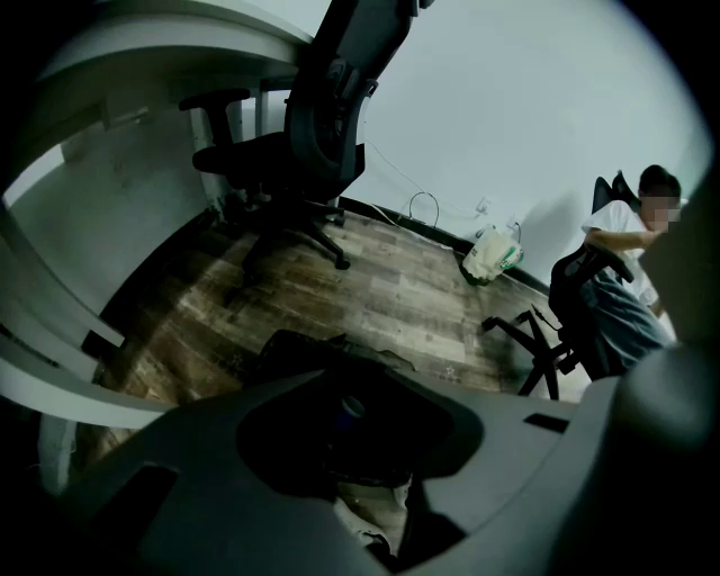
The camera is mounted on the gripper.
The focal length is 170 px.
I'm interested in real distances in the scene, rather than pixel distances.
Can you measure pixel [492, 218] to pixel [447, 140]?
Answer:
55.4 cm
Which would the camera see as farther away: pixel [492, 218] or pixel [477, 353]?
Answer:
Pixel [492, 218]
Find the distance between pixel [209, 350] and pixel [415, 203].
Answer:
124.3 cm
